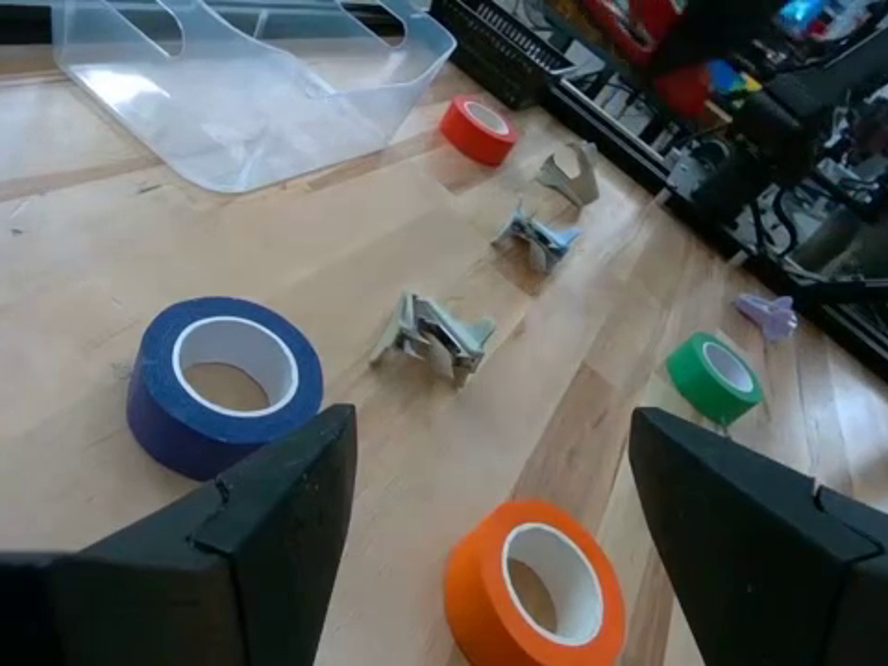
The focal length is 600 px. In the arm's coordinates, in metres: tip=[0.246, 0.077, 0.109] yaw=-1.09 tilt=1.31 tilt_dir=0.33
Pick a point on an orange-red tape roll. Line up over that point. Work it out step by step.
Orange-red tape roll: pixel (530, 533)
Where the gripper would land: below the image
Offset right in the image ~ 0.078 m
Offset up in the image ~ 0.061 m
Image right, in the arm's axes = (cos(yaw), sin(yaw)) = (cos(-1.09), sin(-1.09)) = (0.462, -0.887)
Image up, in the arm's axes = (-sin(yaw), cos(yaw)) = (0.887, 0.462)
Move = offset right * image right + offset up * image up = 0.078 * (0.462, -0.887) + 0.061 * (0.887, 0.462) = (0.090, -0.041) m
New position = tip + move = (0.246, 0.077) + (0.090, -0.041) = (0.336, 0.036) m
Length of the move = sqrt(0.090**2 + (-0.041)**2) = 0.099 m
Lined up before the move (within 0.02 m)? 0.099 >= 0.02, so no
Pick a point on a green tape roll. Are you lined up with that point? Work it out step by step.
Green tape roll: pixel (715, 378)
Where the gripper would land: below the image
Offset right in the image ~ 0.235 m
Offset up in the image ~ 0.221 m
Image right, in the arm's axes = (cos(yaw), sin(yaw)) = (cos(-1.09), sin(-1.09)) = (0.462, -0.887)
Image up, in the arm's axes = (-sin(yaw), cos(yaw)) = (0.887, 0.462)
Move = offset right * image right + offset up * image up = 0.235 * (0.462, -0.887) + 0.221 * (0.887, 0.462) = (0.305, -0.106) m
New position = tip + move = (0.246, 0.077) + (0.305, -0.106) = (0.551, -0.029) m
Length of the move = sqrt(0.305**2 + (-0.106)**2) = 0.323 m
Lined up (within 0.02 m)? 0.323 >= 0.02, so no
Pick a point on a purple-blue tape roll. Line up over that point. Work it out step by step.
Purple-blue tape roll: pixel (200, 435)
Where the gripper would land: below the image
Offset right in the image ~ -0.046 m
Offset up in the image ~ 0.052 m
Image right, in the arm's axes = (cos(yaw), sin(yaw)) = (cos(-1.09), sin(-1.09)) = (0.462, -0.887)
Image up, in the arm's axes = (-sin(yaw), cos(yaw)) = (0.887, 0.462)
Move = offset right * image right + offset up * image up = -0.046 * (0.462, -0.887) + 0.052 * (0.887, 0.462) = (0.025, 0.065) m
New position = tip + move = (0.246, 0.077) + (0.025, 0.065) = (0.271, 0.142) m
Length of the move = sqrt(0.025**2 + 0.065**2) = 0.070 m
Lined up before the move (within 0.02 m)? 0.070 >= 0.02, so no
